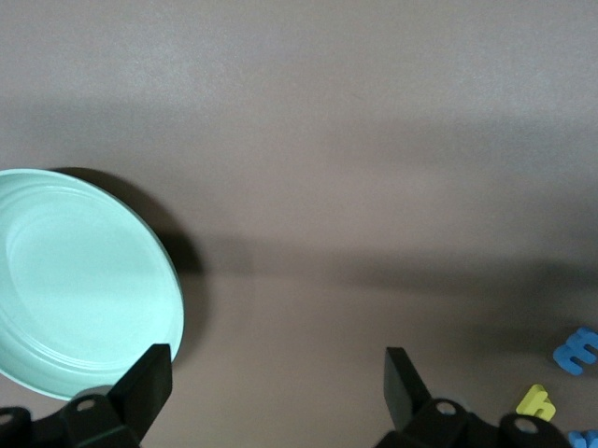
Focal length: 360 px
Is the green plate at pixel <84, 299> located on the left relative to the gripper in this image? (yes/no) Yes.
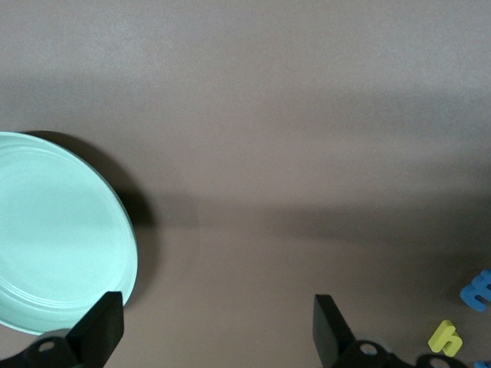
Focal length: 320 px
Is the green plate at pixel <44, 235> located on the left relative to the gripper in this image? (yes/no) Yes.
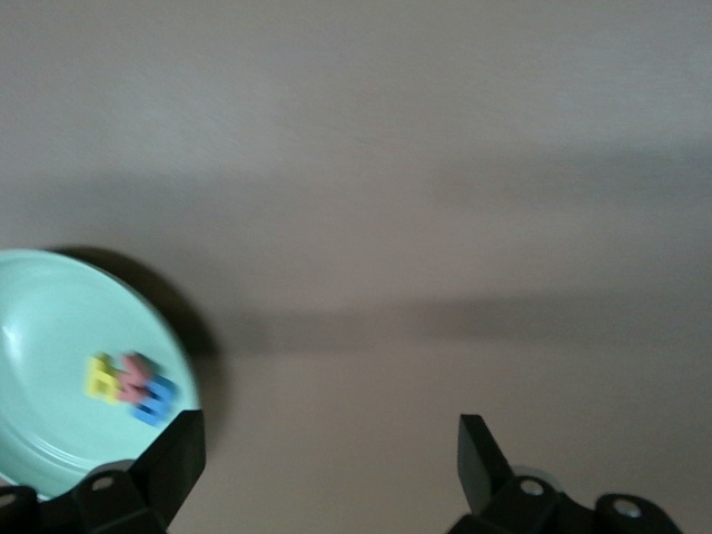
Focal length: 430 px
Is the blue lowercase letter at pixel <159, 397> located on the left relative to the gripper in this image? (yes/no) Yes.
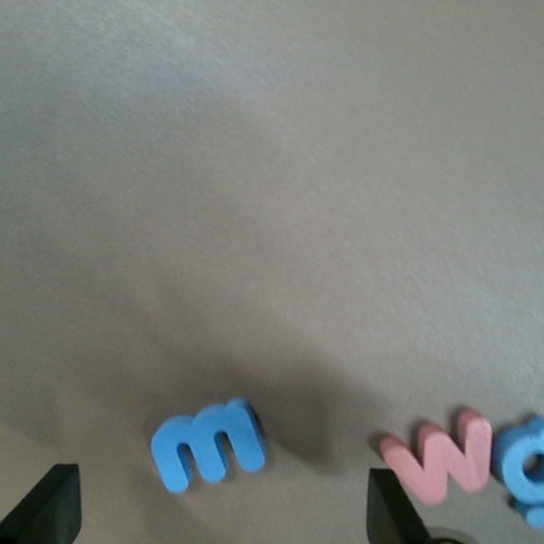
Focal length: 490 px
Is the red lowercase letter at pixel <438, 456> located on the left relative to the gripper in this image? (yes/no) No.
